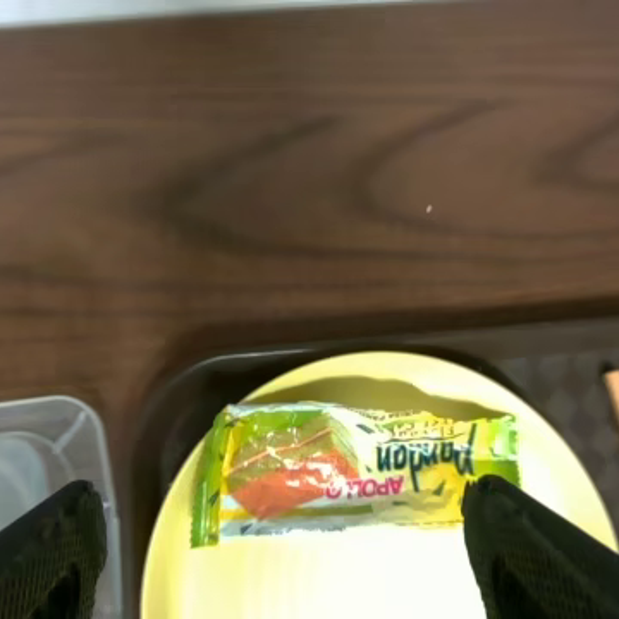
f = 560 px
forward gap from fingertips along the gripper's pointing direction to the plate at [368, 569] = 3.5 inches
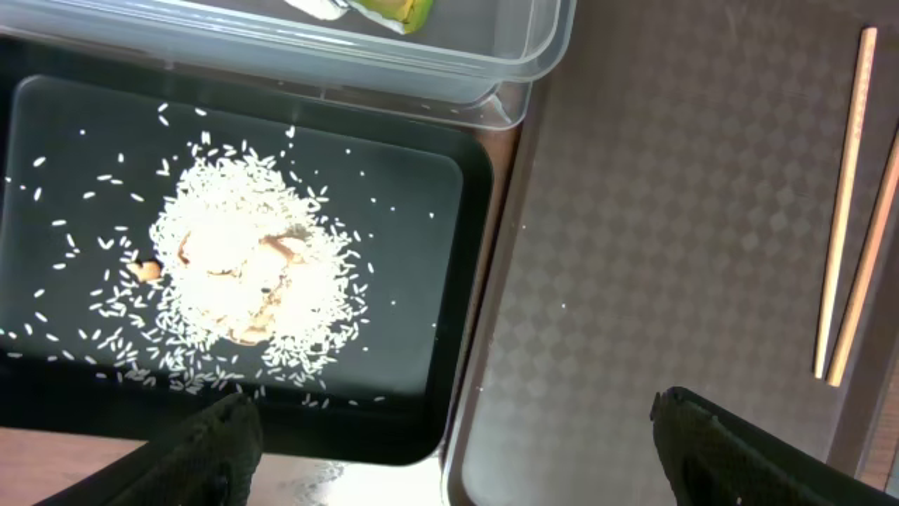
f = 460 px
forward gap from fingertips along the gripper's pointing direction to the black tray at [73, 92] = 7.4 inches
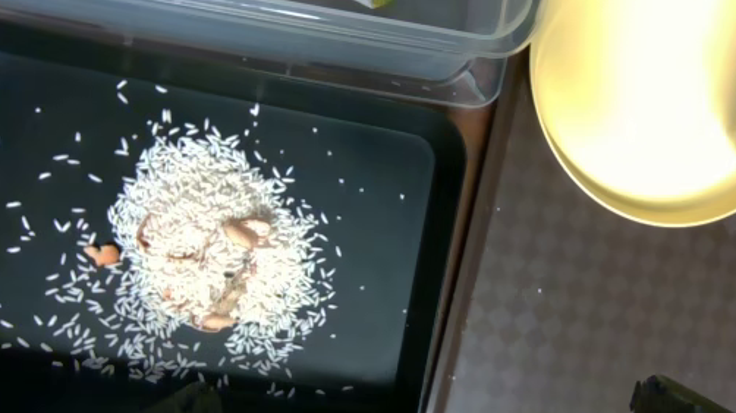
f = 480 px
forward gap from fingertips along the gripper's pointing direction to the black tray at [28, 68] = 7.4 inches
